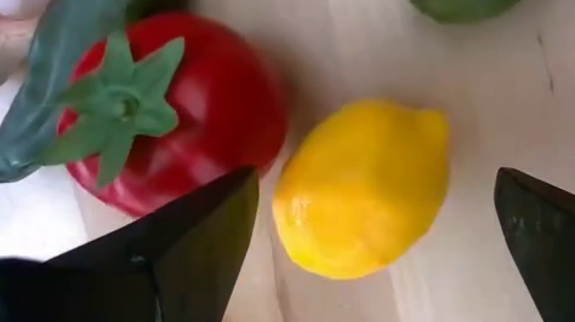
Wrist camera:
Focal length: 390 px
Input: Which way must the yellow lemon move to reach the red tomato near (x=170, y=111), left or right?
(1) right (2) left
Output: (2) left
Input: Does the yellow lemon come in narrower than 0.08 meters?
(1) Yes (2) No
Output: (1) Yes
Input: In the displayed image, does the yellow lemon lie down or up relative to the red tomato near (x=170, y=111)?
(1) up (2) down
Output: (2) down
